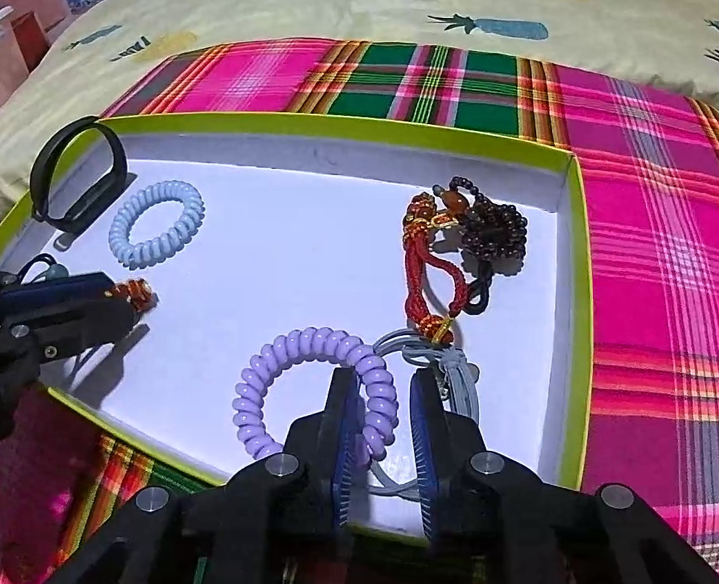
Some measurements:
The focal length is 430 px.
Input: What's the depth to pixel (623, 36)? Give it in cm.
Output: It's roughly 47.0 cm from the lens.
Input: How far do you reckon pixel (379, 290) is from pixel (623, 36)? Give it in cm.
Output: Around 63.5 cm, point to point.
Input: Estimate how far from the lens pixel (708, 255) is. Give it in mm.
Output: Approximately 155 mm.
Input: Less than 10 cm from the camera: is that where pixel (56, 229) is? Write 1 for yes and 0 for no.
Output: 0
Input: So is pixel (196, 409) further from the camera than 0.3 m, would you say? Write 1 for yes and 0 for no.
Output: 0
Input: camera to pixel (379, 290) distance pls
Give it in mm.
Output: 163 mm.
